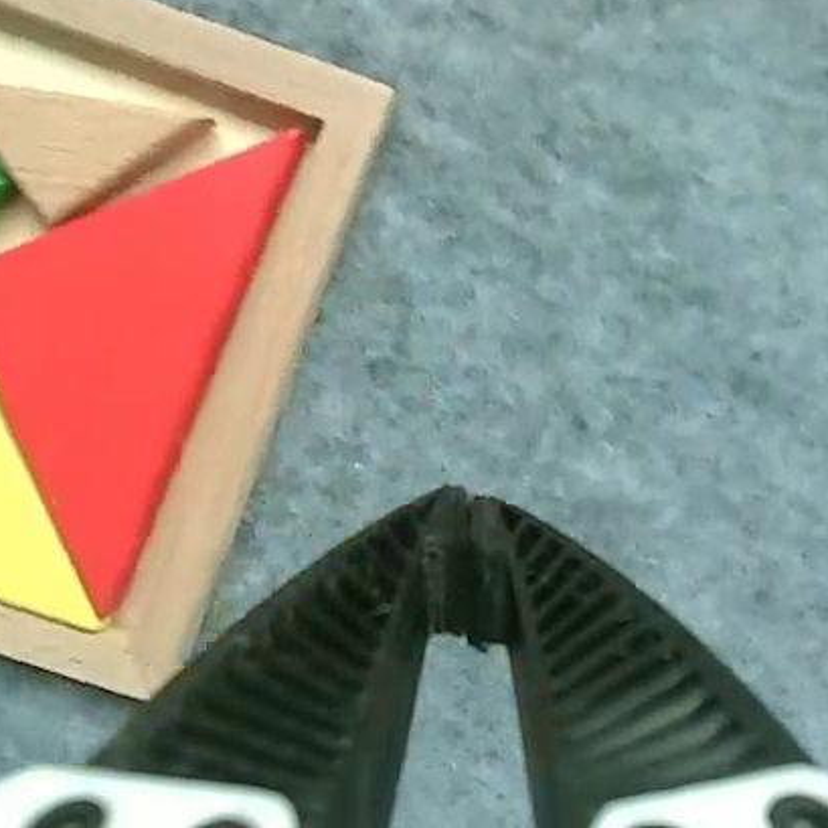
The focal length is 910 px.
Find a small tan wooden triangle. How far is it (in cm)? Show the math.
Location: (71, 150)
Opposite edges: (61, 219), (81, 95)
Size in pixels = √((81 - 61)² + (219 - 95)²) = 126 px
True size ≈ 2.3 cm
Depth = focal length × true size / size in pixels = 910 × 2.3 / 126 = 16.6 cm
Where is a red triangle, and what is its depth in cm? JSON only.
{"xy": [98, 322], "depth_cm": 16.3}
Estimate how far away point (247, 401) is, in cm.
16.5
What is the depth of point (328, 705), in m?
0.085
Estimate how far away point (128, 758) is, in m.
0.076
